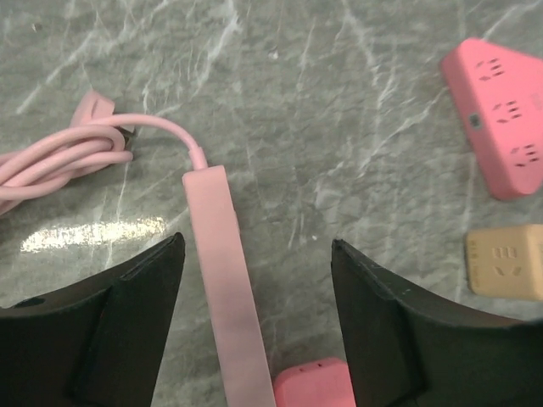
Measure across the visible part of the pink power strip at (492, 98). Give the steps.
Physical span ≈ 13.7 cm
Edges: (492, 44), (492, 194)
Span in the image = 194 − 44 = 150 px
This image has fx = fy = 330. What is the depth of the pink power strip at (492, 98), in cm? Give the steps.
Depth = focal length × physical span ÷ span in the image = 330 × 13.7 ÷ 150 = 30.1 cm
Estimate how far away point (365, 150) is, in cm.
28.9
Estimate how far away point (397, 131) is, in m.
0.300
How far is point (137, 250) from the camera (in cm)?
23.0
